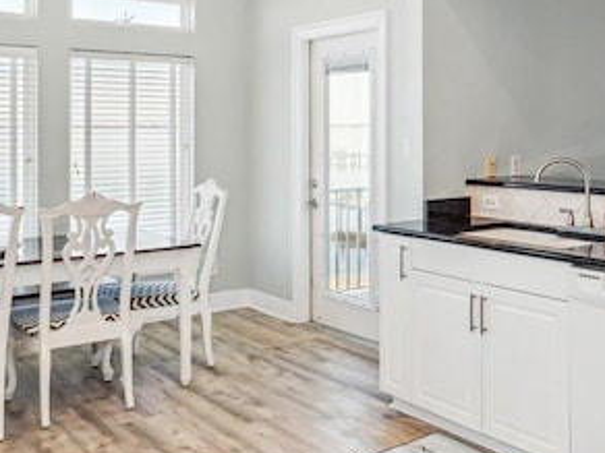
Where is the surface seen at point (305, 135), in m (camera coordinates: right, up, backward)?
(0.02, 0.68, -5.69)

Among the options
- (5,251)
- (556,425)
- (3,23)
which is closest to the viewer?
(556,425)

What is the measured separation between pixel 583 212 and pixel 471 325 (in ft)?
2.81

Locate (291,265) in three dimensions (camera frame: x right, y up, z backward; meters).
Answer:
(-0.09, -0.30, -5.85)

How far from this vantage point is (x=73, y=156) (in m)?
5.42

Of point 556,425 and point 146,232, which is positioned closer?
point 556,425

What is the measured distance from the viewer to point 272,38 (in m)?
5.97

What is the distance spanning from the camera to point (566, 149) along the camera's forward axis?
16.9 feet

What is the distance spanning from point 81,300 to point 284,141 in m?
2.44

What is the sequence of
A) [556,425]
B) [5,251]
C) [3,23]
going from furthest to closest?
[3,23] → [5,251] → [556,425]

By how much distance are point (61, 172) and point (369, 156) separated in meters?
2.16

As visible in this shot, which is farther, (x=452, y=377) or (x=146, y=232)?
(x=146, y=232)

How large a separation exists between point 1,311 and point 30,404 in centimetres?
71

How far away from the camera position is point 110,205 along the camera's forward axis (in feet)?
12.4

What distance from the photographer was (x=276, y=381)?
4.45 m

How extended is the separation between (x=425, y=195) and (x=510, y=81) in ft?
3.35

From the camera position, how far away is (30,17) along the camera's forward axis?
5181mm

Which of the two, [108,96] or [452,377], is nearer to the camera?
[452,377]

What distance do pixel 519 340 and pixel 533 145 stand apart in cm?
197

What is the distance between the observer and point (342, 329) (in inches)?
217

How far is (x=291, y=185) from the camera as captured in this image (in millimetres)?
5808

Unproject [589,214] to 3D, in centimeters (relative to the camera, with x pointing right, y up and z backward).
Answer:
(137, 6, -367)

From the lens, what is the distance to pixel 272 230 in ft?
19.9
